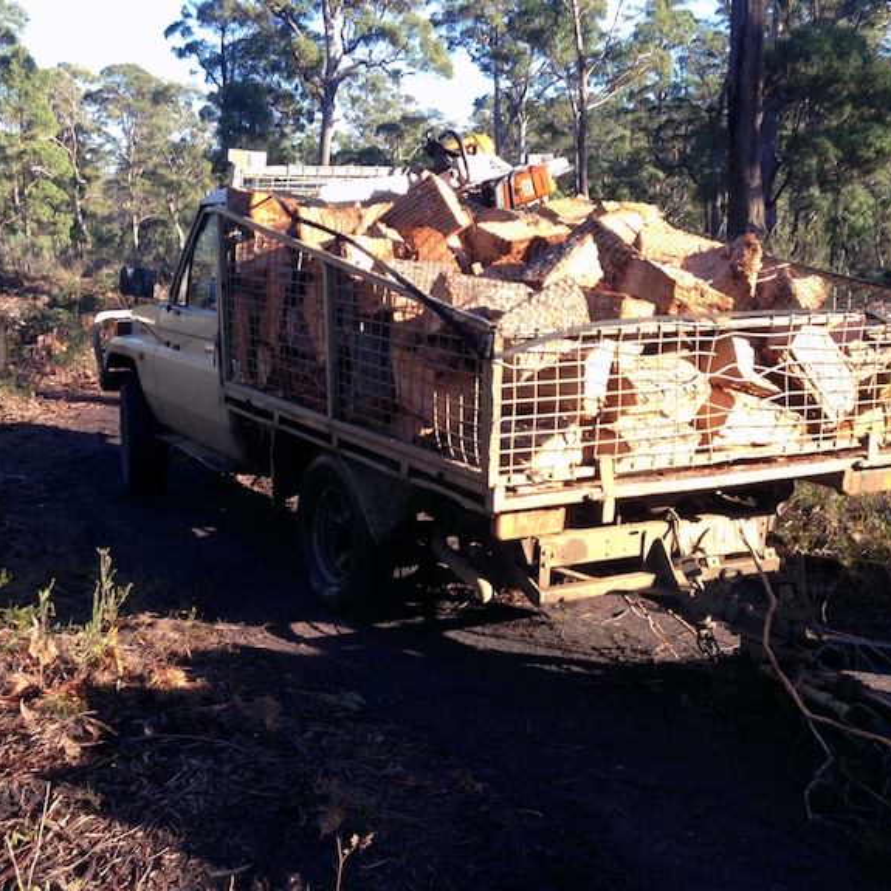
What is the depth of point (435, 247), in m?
5.53
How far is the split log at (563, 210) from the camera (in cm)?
624.2
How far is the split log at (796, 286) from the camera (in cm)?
510.5
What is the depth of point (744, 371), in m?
4.42
